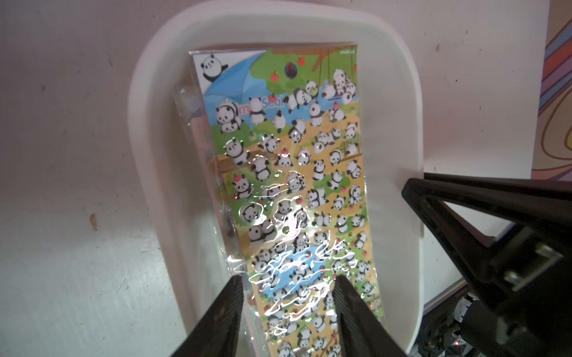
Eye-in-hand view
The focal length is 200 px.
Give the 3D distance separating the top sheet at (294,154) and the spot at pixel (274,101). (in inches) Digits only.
1.3
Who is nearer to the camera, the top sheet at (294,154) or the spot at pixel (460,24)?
top sheet at (294,154)
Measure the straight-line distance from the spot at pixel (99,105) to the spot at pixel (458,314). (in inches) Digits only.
19.0
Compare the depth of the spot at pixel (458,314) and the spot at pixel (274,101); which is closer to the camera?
spot at pixel (274,101)
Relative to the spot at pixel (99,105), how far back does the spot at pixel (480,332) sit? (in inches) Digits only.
6.6
